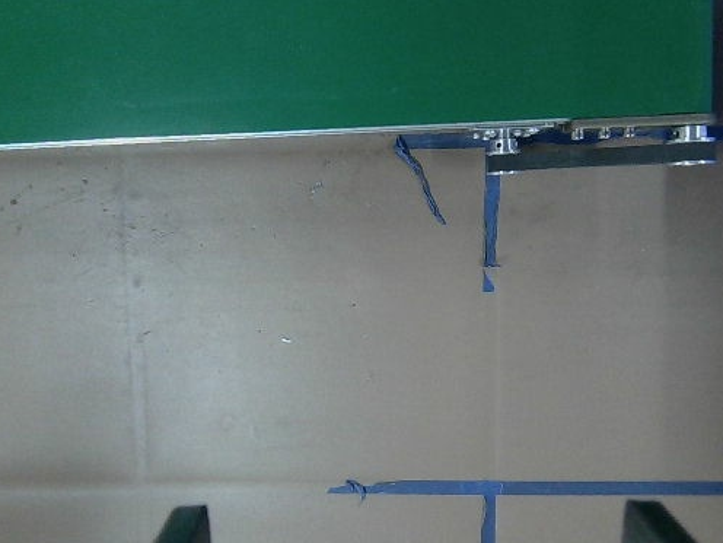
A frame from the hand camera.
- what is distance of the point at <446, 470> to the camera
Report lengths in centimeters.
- Approximately 47.3 centimeters.
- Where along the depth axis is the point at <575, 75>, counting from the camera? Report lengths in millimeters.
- The point at <575, 75> sits about 374 millimeters away.
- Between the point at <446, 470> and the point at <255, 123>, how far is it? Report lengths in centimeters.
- It comes to 26.7 centimeters.
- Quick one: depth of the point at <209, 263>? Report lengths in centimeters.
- Somewhere near 46.9 centimeters.
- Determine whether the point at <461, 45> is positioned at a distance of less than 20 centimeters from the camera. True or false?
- False.
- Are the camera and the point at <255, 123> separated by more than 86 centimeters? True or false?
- False.
